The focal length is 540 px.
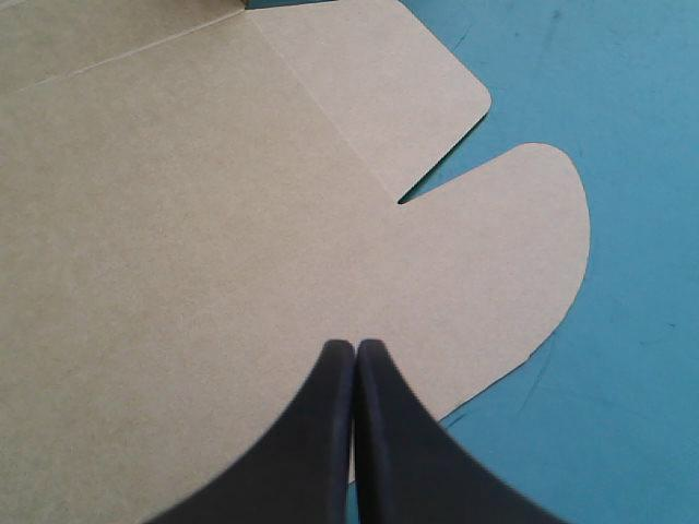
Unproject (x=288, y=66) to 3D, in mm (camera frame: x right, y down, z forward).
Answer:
(-37, -108, 342)

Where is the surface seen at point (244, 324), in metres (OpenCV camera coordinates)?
(-0.049, 0.041, 0.253)

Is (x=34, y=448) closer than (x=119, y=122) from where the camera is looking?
Yes

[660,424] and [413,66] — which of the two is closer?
[660,424]

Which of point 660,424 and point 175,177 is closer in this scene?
point 660,424

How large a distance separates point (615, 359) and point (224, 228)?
7.81 inches

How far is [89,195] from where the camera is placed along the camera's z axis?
28.8 cm

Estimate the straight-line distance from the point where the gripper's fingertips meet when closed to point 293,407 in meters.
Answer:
0.035

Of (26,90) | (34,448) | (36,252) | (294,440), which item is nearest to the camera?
(294,440)

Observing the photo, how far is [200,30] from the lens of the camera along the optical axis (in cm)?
35.7

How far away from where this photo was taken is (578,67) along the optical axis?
13.63 inches

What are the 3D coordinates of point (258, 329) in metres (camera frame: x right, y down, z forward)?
(-0.042, 0.043, 0.252)

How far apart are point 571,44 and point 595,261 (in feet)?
0.535

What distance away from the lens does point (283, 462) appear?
73 mm

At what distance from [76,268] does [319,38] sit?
205mm

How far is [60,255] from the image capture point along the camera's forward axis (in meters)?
0.270

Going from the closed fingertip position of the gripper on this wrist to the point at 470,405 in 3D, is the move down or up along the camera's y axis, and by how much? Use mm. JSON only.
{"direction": "down", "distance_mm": 42}

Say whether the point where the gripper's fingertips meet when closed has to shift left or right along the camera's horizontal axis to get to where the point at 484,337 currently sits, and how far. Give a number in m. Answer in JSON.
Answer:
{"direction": "right", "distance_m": 0.062}

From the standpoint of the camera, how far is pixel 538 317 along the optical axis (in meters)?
0.259

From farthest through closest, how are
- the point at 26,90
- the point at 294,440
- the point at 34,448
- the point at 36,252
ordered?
the point at 26,90 → the point at 36,252 → the point at 34,448 → the point at 294,440

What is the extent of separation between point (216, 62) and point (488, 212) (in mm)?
193

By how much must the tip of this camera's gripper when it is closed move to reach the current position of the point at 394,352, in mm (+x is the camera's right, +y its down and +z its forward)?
(20, 21, 125)

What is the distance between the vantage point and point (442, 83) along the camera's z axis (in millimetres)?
336

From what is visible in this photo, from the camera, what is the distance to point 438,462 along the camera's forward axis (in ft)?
0.241

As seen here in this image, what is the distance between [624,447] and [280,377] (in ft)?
0.490

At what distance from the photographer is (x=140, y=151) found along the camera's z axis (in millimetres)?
305

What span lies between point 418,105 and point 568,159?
92mm
